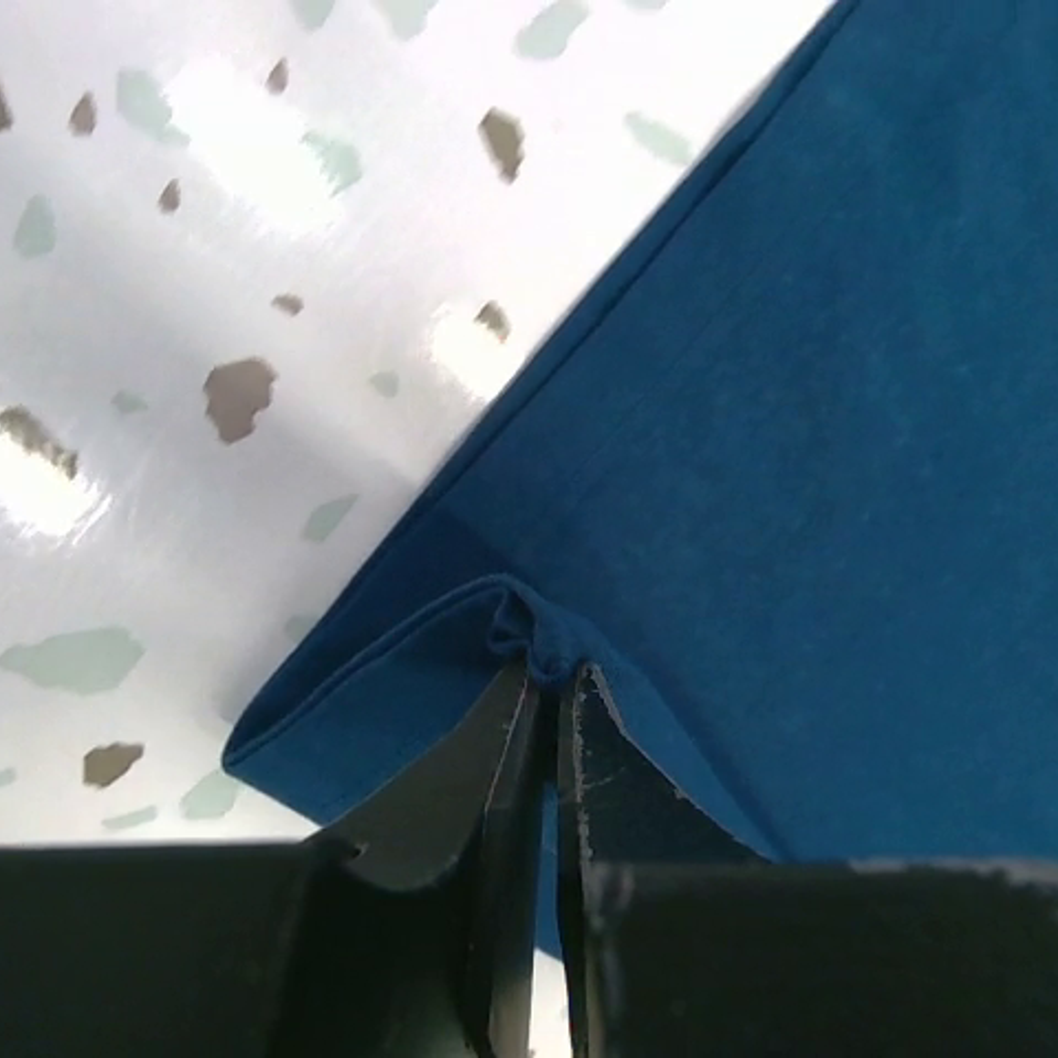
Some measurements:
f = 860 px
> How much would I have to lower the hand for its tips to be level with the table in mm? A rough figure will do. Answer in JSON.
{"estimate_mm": 49}
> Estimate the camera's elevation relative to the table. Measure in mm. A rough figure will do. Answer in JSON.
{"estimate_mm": 180}
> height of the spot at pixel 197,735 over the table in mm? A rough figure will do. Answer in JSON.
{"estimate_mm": 0}
